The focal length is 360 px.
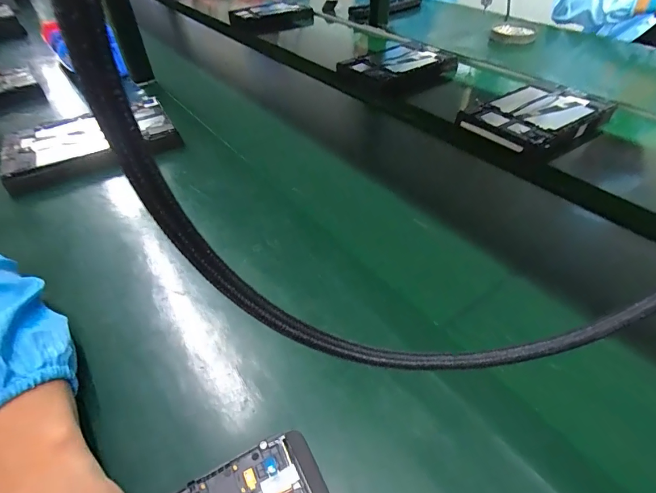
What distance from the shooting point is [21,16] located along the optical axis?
4.077 ft

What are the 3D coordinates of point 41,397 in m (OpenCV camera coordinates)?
(-0.191, 0.101, 0.243)

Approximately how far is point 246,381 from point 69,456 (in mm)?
128

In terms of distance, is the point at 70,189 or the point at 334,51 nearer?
the point at 70,189

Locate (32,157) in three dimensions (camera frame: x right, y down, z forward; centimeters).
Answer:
(-42.7, -12.8, 52.5)

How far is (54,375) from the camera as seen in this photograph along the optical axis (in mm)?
261

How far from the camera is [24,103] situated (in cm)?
69.4

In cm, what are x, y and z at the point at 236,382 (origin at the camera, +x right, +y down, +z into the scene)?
(-7.9, 11.7, 31.4)

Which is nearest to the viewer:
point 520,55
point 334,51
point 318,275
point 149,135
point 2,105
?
point 318,275

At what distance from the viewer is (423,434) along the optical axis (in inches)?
11.11

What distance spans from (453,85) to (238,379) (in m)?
0.85

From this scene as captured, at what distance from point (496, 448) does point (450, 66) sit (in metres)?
0.78

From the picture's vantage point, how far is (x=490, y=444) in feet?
0.89

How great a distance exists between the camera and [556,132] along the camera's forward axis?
57.0 centimetres

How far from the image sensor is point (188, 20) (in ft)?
3.91

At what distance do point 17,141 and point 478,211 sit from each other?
0.70 metres

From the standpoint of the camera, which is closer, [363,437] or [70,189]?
[363,437]

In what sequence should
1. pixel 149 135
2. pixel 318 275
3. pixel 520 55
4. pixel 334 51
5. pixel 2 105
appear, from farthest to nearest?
pixel 334 51 > pixel 520 55 > pixel 2 105 > pixel 149 135 > pixel 318 275

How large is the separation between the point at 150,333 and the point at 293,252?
0.16 metres

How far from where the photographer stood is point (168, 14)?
3.916ft

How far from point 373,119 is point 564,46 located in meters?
0.58

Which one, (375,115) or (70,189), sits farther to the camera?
(375,115)

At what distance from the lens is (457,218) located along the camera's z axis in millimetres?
564
